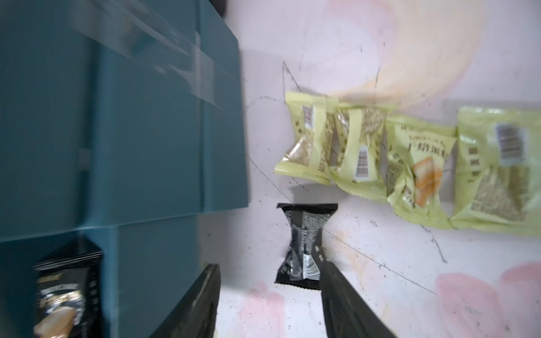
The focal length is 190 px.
Input: Could you estimate how far point (215, 307) is from the camera?
Output: 86 millimetres
Input: Estimate the distance that separates point (489, 204) and point (339, 305).
Output: 136 millimetres
Input: Camera distance of point (325, 246)?
Output: 184 millimetres
Input: Give me the range from the camera to point (339, 305).
Output: 70 millimetres
Input: How far from the camera would you say point (489, 204) is?
Output: 126 millimetres
